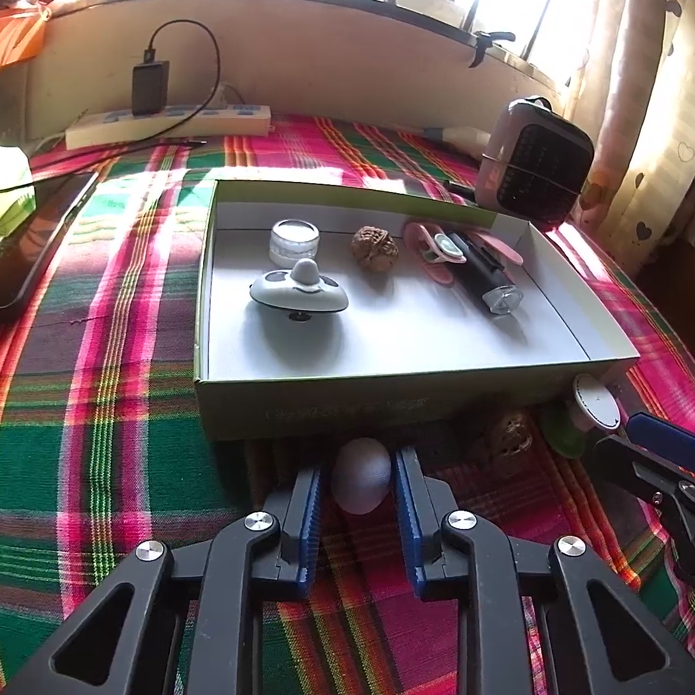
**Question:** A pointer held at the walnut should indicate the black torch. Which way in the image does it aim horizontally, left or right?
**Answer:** right

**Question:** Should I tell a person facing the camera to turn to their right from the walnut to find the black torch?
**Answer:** no

